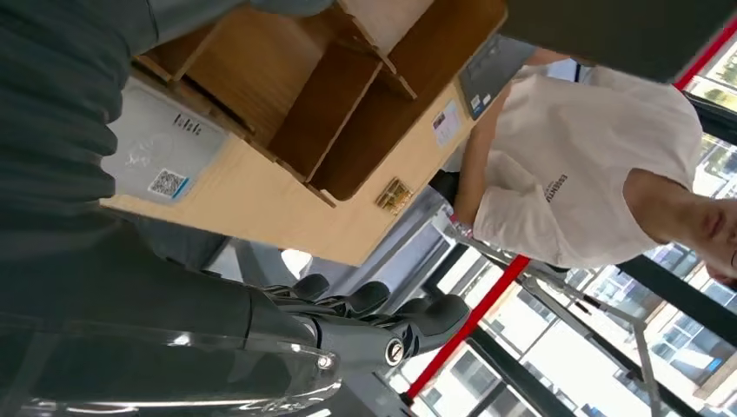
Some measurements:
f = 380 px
[request] Point (331, 41) is how far from the camera in inches? Just the number.
[reply] 11.0
[request] Along the viewing direction, how far away is point (400, 109) in inches? Just the number.
[reply] 11.1
[request] Depth of point (326, 72) from the viewer in inches? Just the number.
[reply] 10.9
[request] Tell me the distance from the camera to point (452, 64). Measure in inches. Just the number.
[reply] 10.8
[request] From where this photo was taken, how far away is point (431, 22) in inches? Just the number.
[reply] 11.5
